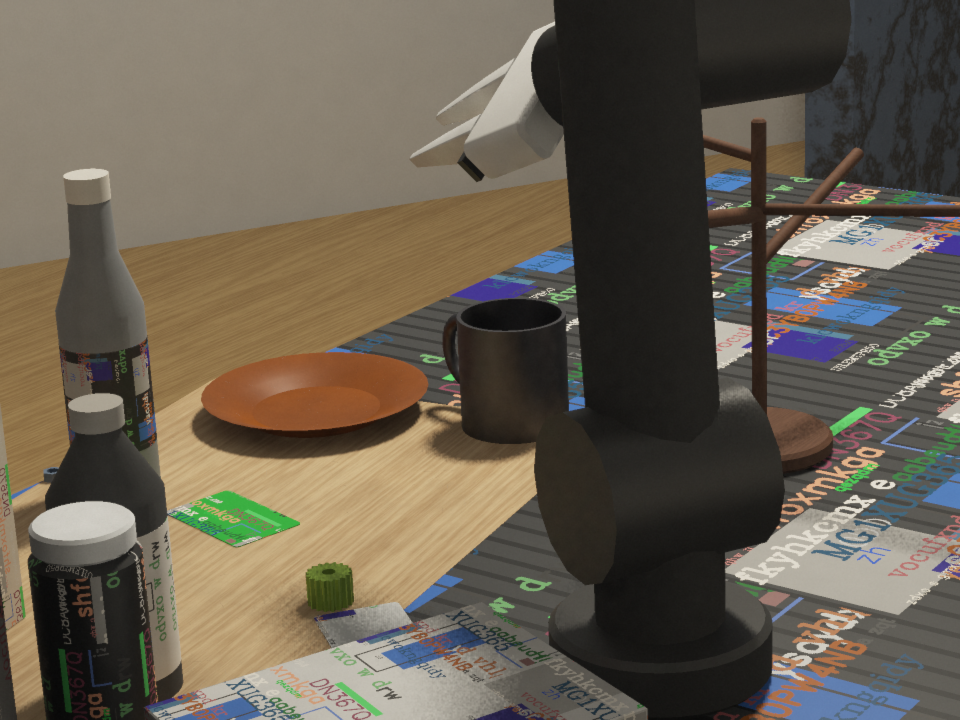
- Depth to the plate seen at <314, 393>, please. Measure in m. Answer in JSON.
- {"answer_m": 1.75}
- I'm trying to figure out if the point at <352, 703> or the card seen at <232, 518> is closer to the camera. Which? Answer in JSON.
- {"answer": "point at <352, 703>"}
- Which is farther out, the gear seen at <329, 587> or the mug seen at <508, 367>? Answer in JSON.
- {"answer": "mug"}
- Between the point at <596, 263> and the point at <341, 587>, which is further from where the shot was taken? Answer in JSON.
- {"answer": "point at <341, 587>"}
